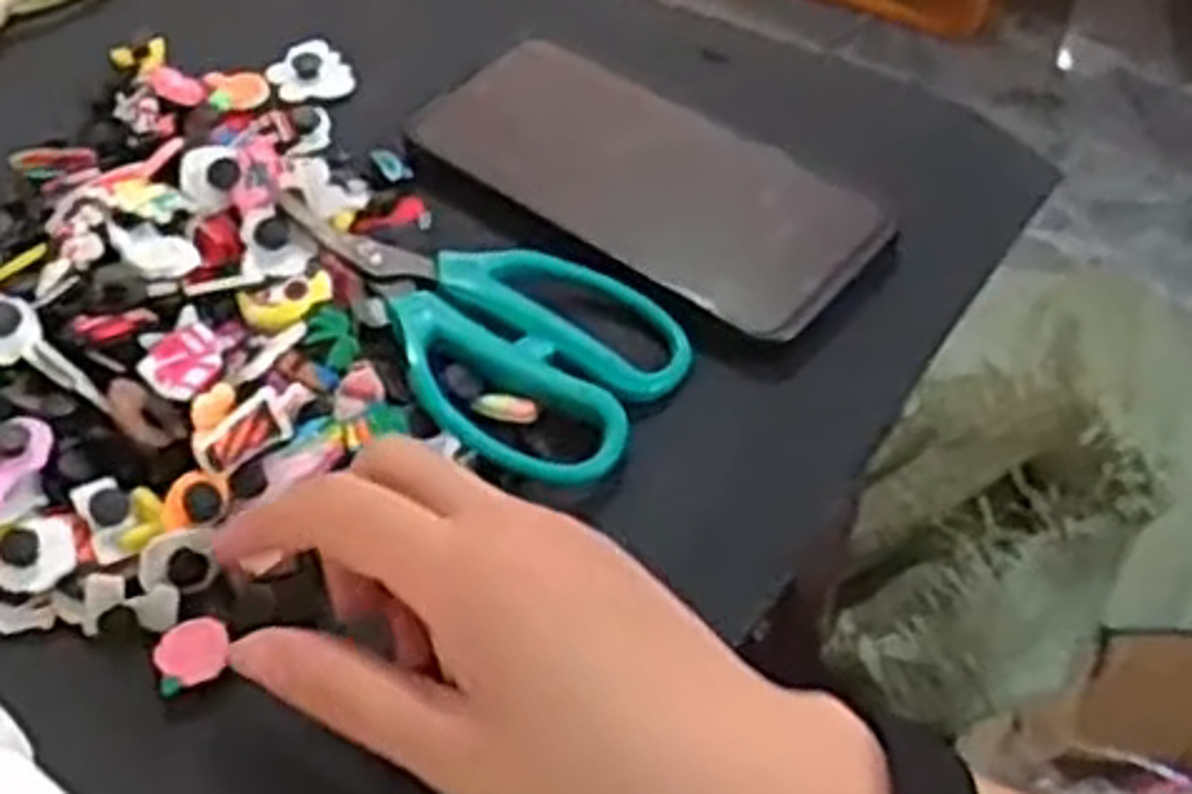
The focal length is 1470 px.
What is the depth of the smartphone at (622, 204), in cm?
50.4
